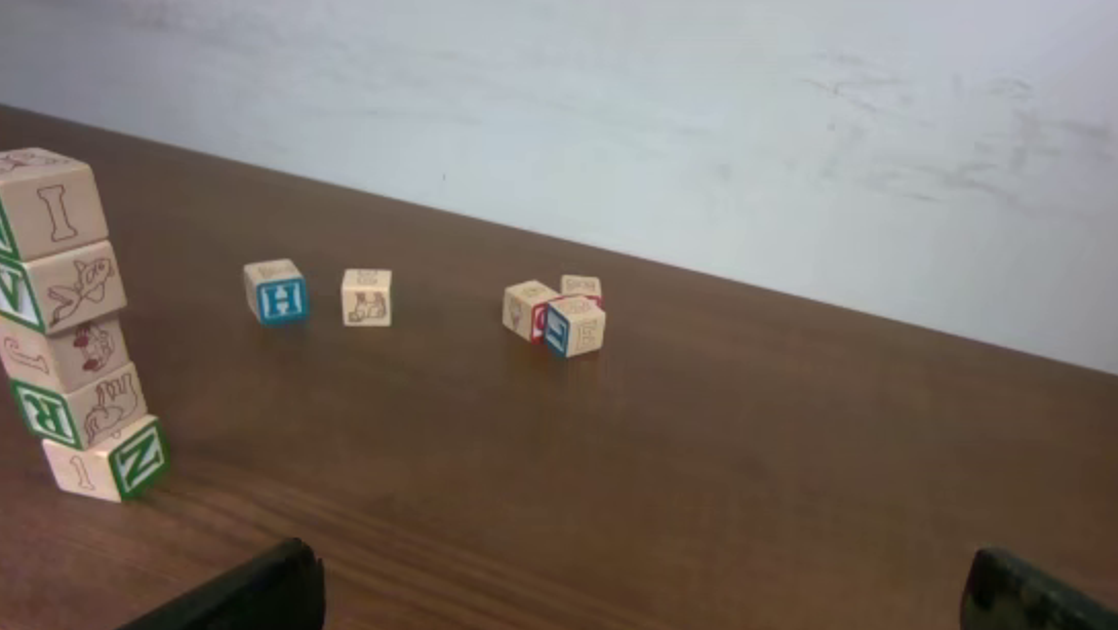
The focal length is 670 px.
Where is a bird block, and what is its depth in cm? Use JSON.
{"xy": [46, 212], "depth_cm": 23.7}
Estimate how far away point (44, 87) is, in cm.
71.7
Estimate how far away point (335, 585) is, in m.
0.282
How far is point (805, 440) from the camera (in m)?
0.427
